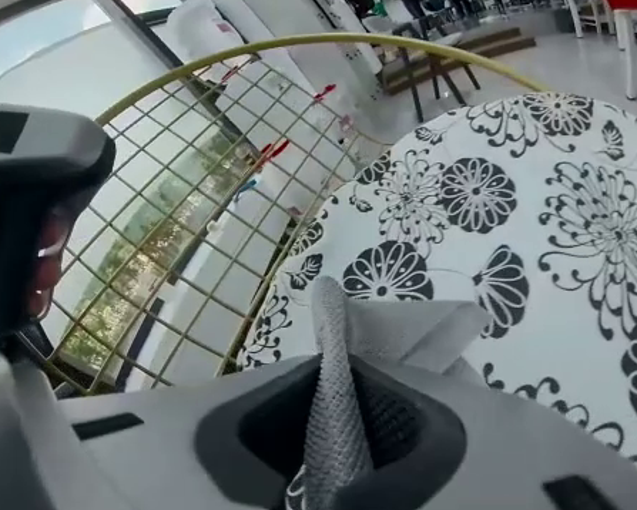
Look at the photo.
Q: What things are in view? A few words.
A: patterned table, metal grid, grey textured material, chairs, steps, red-topped white containers
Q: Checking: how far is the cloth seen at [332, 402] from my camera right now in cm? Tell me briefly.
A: I'd say 7.9 centimeters.
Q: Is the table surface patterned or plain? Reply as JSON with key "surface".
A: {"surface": "patterned"}
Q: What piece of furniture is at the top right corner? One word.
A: chair
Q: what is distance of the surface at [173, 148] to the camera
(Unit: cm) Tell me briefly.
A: That's 113.4 centimeters.
